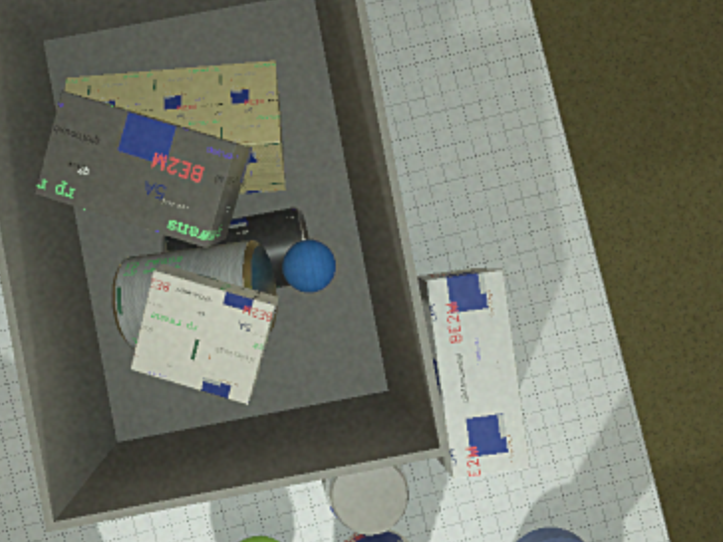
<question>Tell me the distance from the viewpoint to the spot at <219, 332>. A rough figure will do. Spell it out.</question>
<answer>Fifty-five centimetres.</answer>
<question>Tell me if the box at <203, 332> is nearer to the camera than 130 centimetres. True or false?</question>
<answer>True.</answer>
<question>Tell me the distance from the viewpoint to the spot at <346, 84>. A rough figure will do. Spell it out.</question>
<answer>Sixty-two centimetres.</answer>
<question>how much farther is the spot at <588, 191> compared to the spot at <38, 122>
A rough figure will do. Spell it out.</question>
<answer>One hundred twelve centimetres.</answer>
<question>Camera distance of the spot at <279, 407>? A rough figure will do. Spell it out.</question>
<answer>Seventy-three centimetres.</answer>
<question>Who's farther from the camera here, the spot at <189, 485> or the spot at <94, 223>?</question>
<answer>The spot at <94, 223>.</answer>
